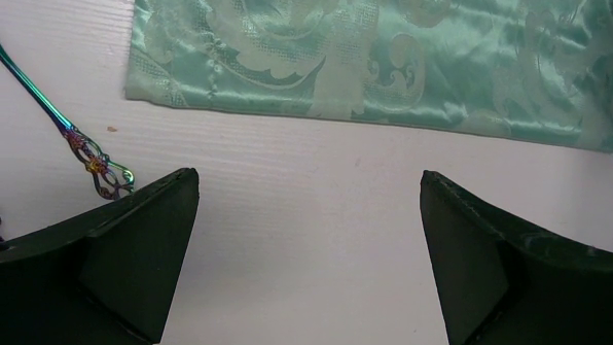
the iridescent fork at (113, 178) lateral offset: Left by 14.5 cm.
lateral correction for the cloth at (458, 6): Right.
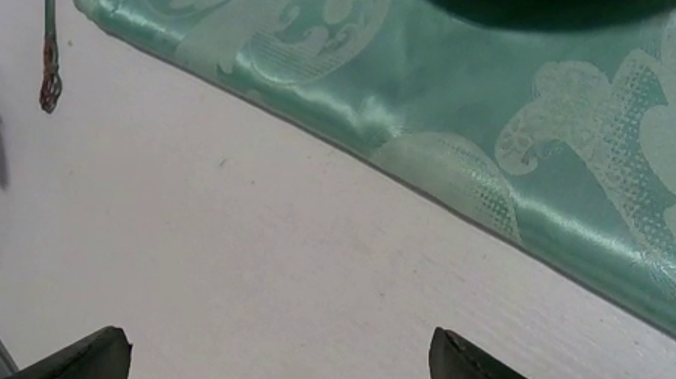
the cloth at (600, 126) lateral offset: Right by 11.6 cm.
